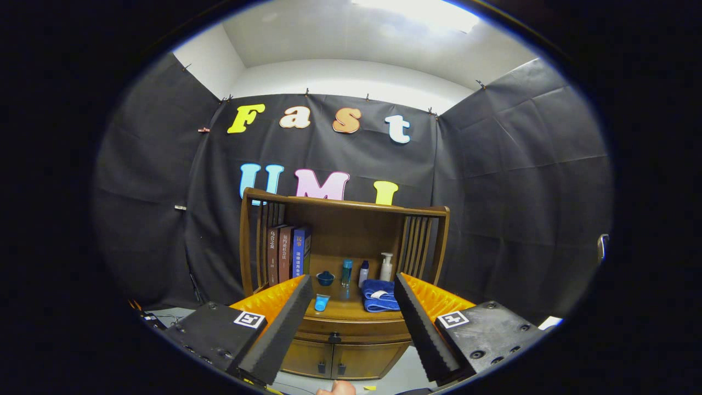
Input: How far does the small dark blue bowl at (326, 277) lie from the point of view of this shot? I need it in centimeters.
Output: 65.0 centimeters
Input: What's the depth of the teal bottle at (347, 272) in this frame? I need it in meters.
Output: 0.661 meters
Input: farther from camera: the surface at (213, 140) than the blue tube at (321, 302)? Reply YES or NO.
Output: YES
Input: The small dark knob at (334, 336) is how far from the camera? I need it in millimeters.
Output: 375 millimeters
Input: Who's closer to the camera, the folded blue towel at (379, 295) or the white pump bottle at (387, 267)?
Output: The folded blue towel
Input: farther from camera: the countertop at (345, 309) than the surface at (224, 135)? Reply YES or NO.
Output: NO
